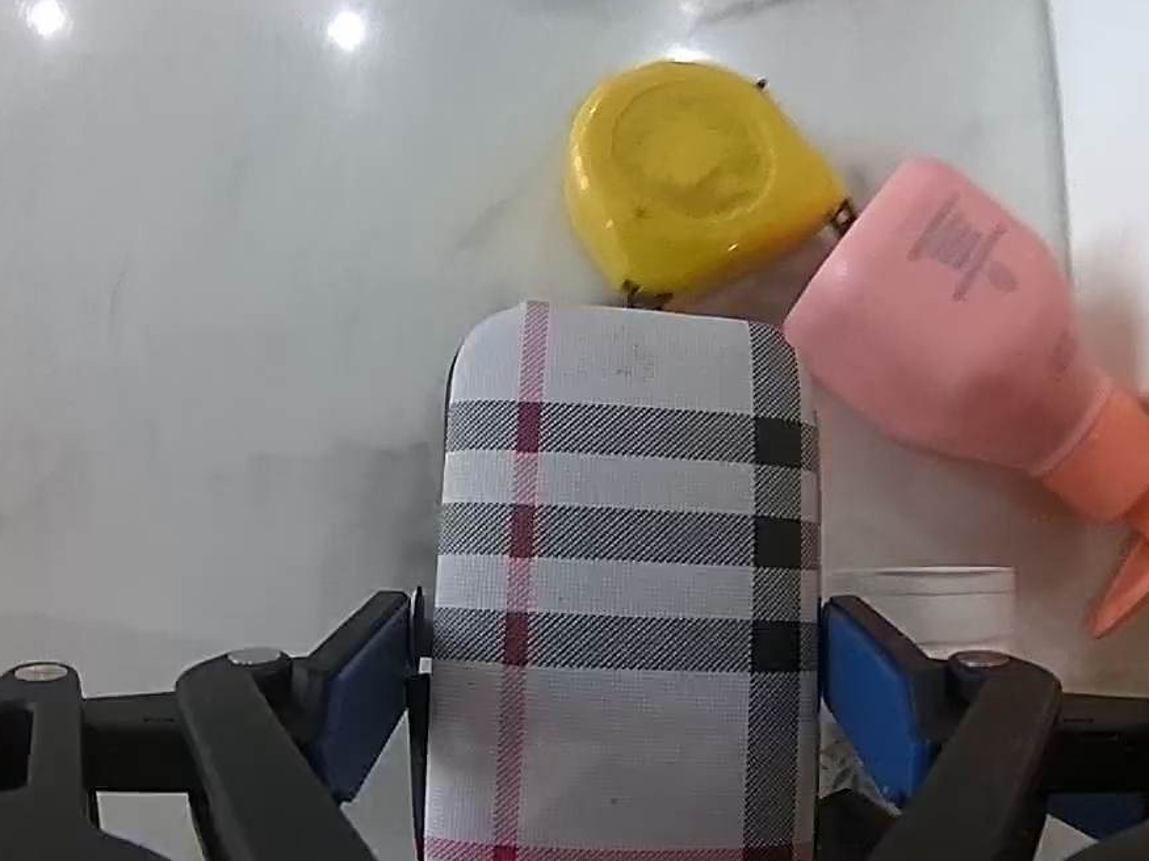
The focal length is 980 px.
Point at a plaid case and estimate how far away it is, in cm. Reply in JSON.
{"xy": [625, 597], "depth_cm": 13.1}
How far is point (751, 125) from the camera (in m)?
0.202
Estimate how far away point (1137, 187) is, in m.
0.200
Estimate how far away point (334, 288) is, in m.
0.200
